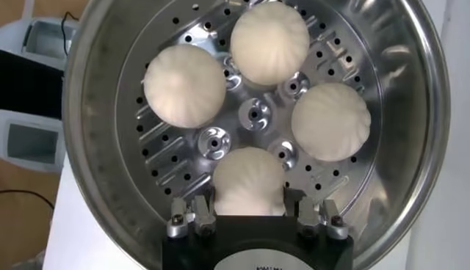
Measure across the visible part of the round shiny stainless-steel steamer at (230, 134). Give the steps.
Real span ≈ 28.6 cm
Opposite edges: (66, 134), (447, 134)
Span in the image = 447 - 66 = 381 px
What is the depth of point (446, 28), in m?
0.43
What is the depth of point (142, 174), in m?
0.24
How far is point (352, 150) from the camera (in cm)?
23.2
